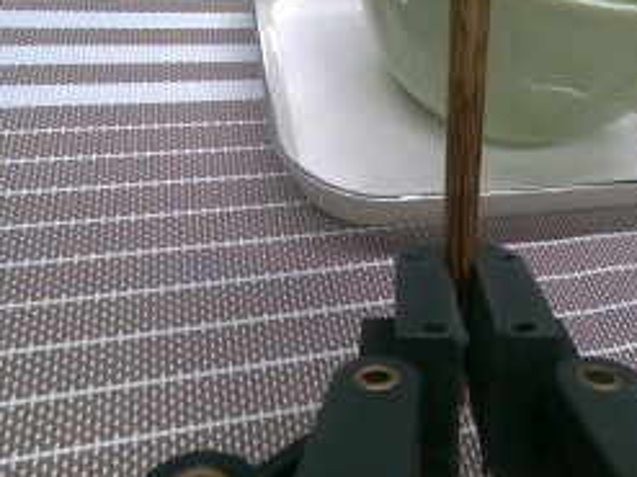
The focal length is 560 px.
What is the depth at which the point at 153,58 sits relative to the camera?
0.212 m

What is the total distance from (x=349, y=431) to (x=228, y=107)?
0.156 m

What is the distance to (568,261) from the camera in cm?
16.2

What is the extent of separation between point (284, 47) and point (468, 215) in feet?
0.479

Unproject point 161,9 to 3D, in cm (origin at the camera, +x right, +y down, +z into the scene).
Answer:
(-6.0, -9.0, 23.3)

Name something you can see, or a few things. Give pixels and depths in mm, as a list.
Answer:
- brown chopstick (468, 104): 88 mm
- white square plate (328, 143): 186 mm
- green bowl (571, 52): 135 mm
- striped placemat (45, 207): 166 mm

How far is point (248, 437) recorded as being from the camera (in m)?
0.127

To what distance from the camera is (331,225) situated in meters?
0.167

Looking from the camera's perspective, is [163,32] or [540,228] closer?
[540,228]

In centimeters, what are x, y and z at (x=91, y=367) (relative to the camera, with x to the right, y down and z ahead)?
(-5.2, 3.0, 13.7)

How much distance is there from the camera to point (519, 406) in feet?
0.237

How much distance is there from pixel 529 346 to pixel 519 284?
1.7cm

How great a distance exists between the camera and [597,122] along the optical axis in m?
0.169

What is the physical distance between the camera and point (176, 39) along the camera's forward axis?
0.220 meters

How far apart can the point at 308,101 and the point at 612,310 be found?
121 millimetres

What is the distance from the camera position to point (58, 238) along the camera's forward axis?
0.525 feet

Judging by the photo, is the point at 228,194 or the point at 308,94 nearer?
the point at 228,194

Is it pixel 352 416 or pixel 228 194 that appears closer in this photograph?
pixel 352 416
